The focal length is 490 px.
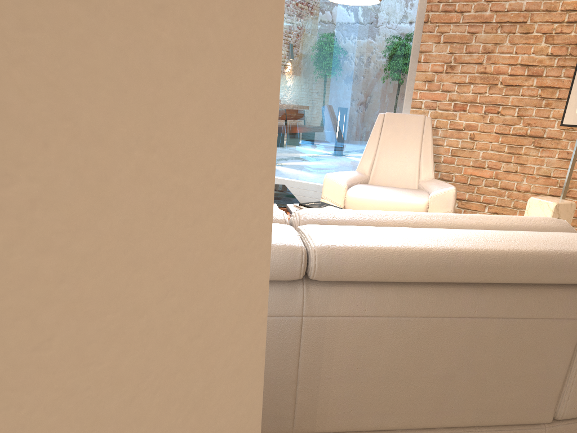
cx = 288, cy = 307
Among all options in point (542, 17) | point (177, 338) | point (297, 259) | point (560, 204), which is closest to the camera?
point (177, 338)

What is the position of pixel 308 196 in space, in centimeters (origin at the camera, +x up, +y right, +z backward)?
(120, 22, -529)

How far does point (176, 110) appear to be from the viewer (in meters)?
0.49

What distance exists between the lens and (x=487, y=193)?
4.33 m

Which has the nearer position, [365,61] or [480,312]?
[480,312]

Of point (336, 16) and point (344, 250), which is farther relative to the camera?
point (336, 16)

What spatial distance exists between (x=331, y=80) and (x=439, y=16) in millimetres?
1130

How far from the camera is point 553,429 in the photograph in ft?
4.83

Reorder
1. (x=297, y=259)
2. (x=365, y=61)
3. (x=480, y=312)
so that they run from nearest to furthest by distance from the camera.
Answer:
(x=297, y=259) < (x=480, y=312) < (x=365, y=61)

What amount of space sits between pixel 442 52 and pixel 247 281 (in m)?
4.32

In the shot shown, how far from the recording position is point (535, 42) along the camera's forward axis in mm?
3820

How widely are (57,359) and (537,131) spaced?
14.6 ft

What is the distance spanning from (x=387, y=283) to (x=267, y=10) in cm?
76

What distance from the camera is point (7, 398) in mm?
411

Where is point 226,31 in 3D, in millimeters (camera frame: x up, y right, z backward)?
(294, -65, -521)

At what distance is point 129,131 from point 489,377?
120cm

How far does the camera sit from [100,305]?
470mm

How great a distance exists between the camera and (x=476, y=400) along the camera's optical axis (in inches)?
54.4

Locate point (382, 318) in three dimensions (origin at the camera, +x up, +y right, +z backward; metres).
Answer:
(-0.03, 0.23, -1.23)

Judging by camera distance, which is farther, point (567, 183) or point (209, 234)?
point (567, 183)

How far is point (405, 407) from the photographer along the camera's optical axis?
4.44 ft

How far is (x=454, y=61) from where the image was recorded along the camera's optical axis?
4149 mm

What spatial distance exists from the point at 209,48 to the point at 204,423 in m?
0.46
